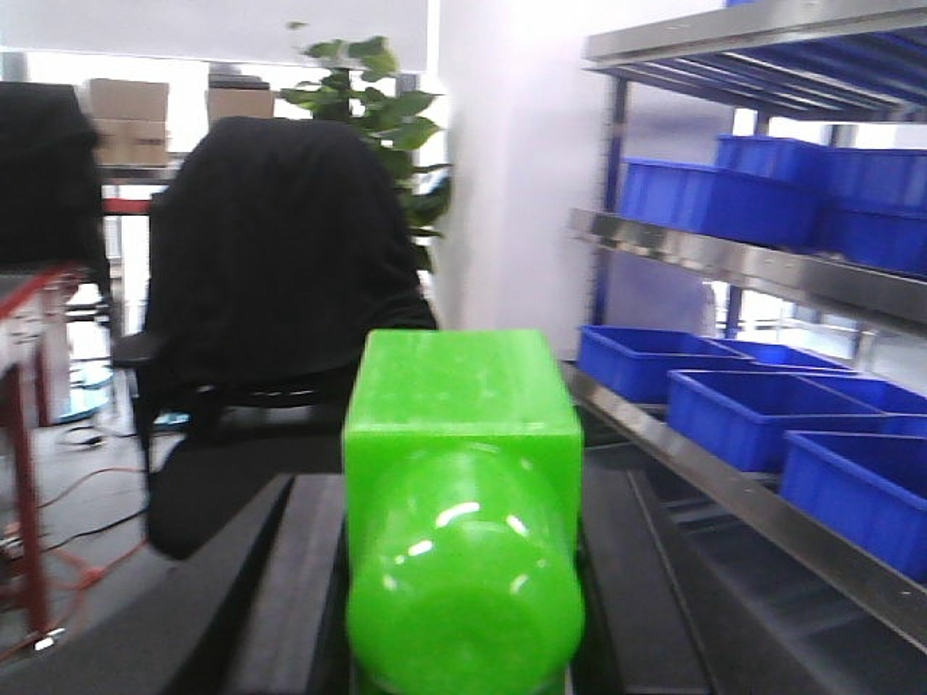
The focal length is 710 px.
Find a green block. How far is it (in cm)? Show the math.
Position in the image: (464, 420)
Endpoints: (347, 513), (580, 511)
Span in the image = √((580 - 347)² + (513 - 511)²) = 233 px
True span ≈ 2.8 cm
Depth = focal length · true span / span in the image = 710 · 2.8 / 233 = 8.5 cm
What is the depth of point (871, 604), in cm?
137.5
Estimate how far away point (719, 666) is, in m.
0.069
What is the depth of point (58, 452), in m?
2.364
